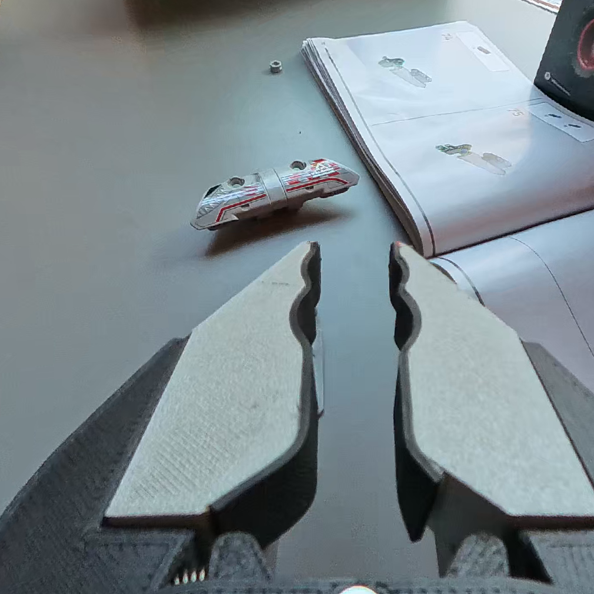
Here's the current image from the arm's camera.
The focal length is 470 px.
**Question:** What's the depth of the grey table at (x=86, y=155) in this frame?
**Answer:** 28.1 cm

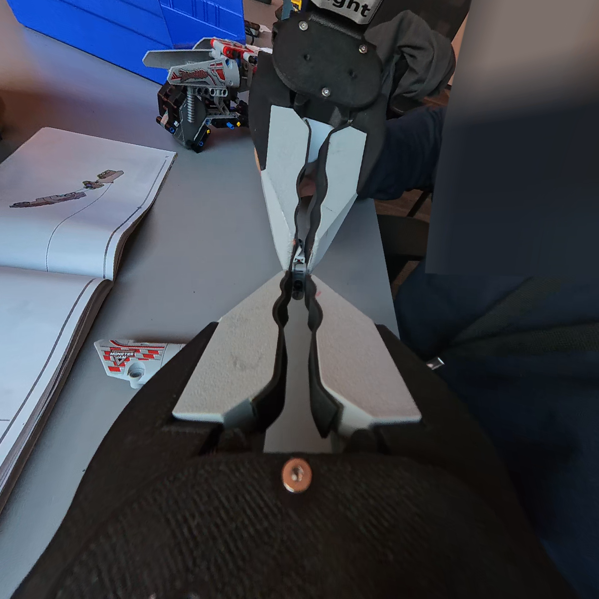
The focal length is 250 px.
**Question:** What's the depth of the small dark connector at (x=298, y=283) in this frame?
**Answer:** 15.0 cm

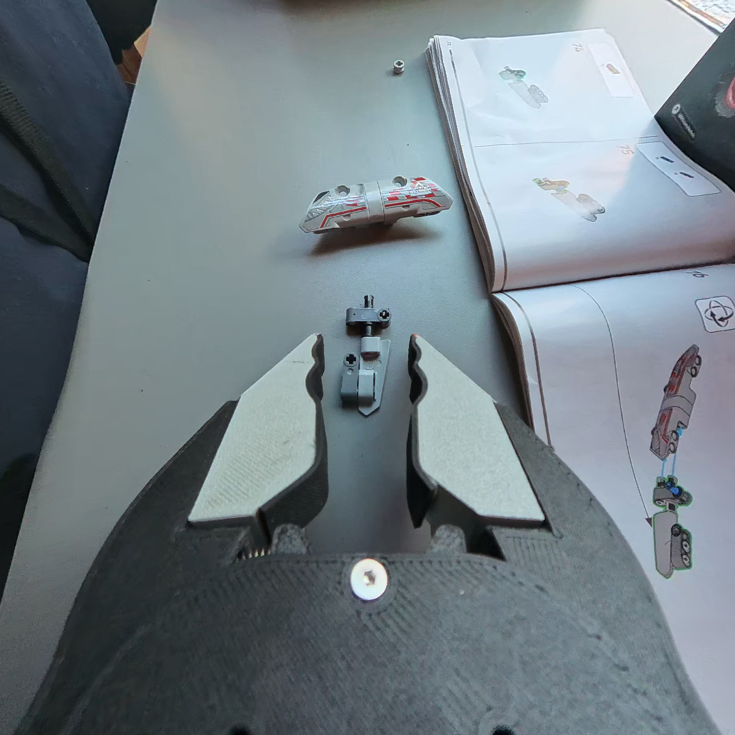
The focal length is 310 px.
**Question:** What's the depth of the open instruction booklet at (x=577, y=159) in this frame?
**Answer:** 18.0 cm

